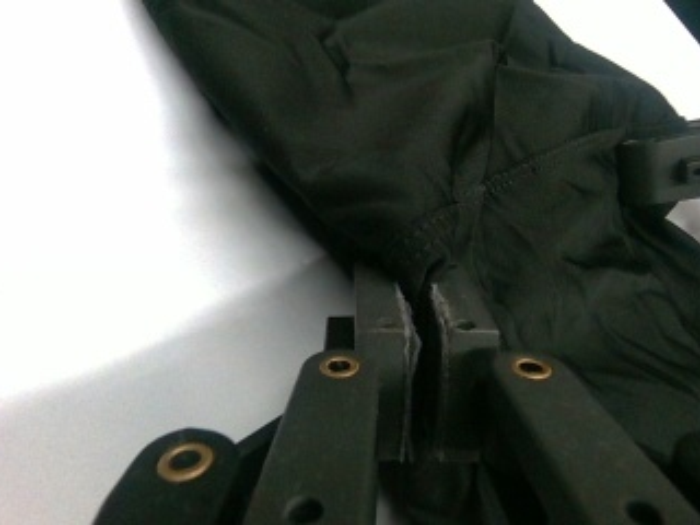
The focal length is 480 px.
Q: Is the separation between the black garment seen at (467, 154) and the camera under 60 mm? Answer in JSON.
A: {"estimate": false}
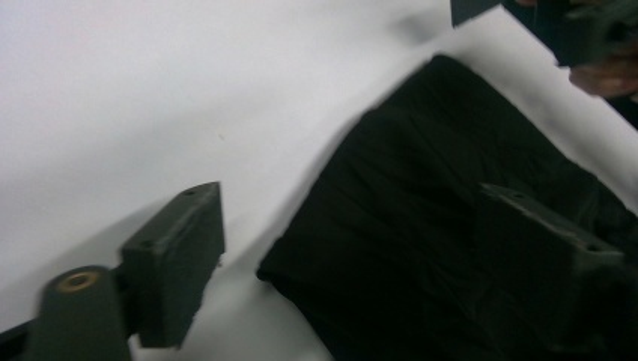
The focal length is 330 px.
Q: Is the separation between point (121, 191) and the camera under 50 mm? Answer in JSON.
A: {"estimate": false}
